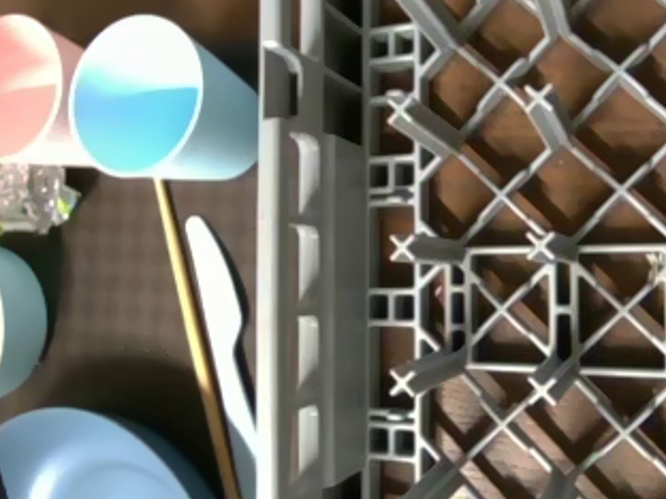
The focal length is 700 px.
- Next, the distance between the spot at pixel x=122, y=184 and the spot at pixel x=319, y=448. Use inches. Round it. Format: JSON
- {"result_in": 9}
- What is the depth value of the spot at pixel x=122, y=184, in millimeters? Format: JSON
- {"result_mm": 435}
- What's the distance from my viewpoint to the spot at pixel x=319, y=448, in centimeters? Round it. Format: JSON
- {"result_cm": 31}
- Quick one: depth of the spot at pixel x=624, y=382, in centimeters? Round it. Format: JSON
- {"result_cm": 31}
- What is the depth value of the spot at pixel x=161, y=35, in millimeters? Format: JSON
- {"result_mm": 332}
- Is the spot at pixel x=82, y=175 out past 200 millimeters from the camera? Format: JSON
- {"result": true}
